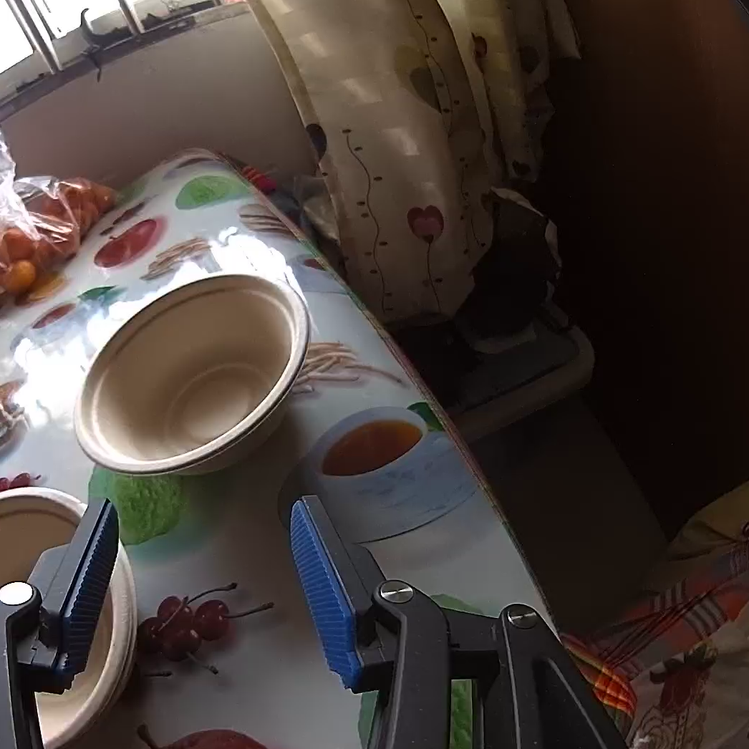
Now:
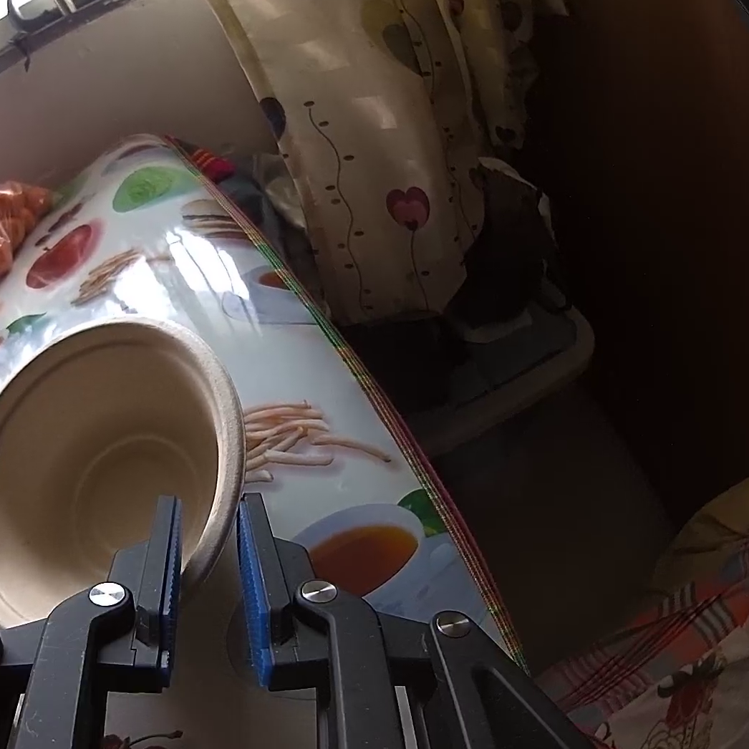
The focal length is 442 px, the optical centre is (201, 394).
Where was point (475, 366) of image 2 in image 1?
[483, 374]
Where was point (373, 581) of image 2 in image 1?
[386, 458]
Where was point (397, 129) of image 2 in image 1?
[419, 156]
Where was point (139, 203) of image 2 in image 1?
[201, 203]
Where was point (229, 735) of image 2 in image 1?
[278, 582]
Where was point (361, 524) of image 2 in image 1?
[380, 419]
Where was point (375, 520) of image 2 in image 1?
[389, 417]
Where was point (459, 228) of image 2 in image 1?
[469, 243]
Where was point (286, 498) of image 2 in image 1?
[324, 402]
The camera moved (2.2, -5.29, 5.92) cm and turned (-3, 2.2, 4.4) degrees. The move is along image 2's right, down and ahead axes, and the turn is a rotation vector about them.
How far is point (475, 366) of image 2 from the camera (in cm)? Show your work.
Match in image 1: (483, 374)
Lens distortion: too large to triangulate
Estimated depth ≈ 49.9 cm
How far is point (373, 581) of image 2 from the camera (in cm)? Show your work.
Match in image 1: (386, 458)
Lens distortion: too large to triangulate
Estimated depth ≈ 13.7 cm
